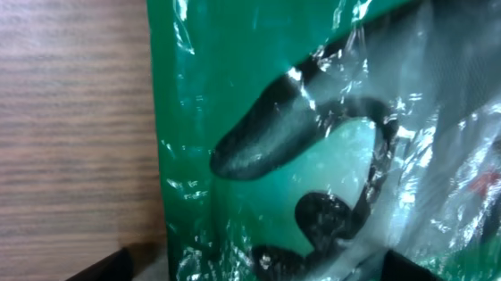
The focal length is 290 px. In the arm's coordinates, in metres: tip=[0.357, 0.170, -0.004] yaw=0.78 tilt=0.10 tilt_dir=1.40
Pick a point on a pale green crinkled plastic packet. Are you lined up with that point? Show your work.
Pale green crinkled plastic packet: pixel (351, 117)
Where the gripper would land: (255, 265)
Offset right in the picture ~ 0.027 m
Offset up in the picture ~ 0.049 m
Picture right, in the arm's axes = (cos(yaw), sin(yaw)) = (cos(0.78), sin(0.78)) = (0.711, 0.703)
Picture up, in the arm's axes = (-sin(yaw), cos(yaw)) = (-0.703, 0.711)
Move = offset right * picture right + offset up * picture up = 0.027 * (0.711, 0.703) + 0.049 * (-0.703, 0.711) = (-0.015, 0.054) m
New position = tip + move = (0.357, 0.170) + (-0.015, 0.054) = (0.342, 0.224) m
Length of the move = sqrt((-0.015)**2 + 0.054**2) = 0.056 m
Lined up (within 0.02 m)? 0.056 >= 0.02, so no
